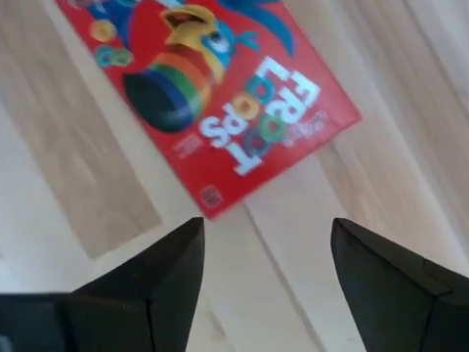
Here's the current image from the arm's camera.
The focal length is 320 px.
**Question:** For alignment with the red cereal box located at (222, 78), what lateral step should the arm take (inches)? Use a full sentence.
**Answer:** Centering the tool tip on the red cereal box located at (222, 78) calls for a sideways translation of 0.7 inches left.

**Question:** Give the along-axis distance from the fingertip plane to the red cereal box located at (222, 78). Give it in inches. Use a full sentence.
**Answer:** Measured along the approach axis, the fingertips are short of the red cereal box located at (222, 78) by 1.4 inches.

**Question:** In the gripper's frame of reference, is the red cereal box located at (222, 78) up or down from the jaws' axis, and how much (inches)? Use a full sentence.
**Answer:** Aligning the fingers with the red cereal box located at (222, 78), as seen in the wrist camera, takes a vertical move of 1.9 inches up.

